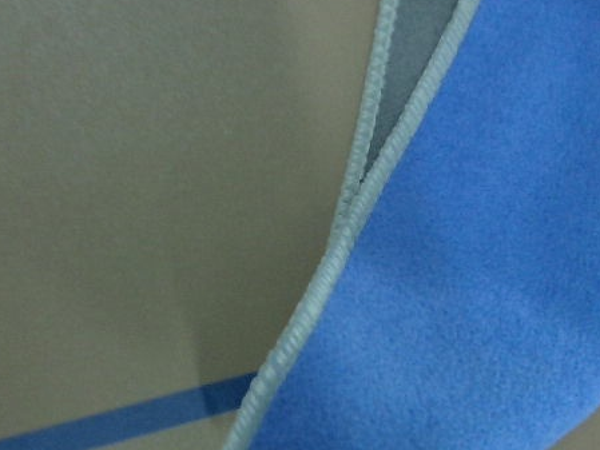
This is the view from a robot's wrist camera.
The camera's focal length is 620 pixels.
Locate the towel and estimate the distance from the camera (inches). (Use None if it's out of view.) (487, 302), 7.3 inches
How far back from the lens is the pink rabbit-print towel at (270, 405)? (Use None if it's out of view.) None
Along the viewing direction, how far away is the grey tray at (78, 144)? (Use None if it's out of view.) None
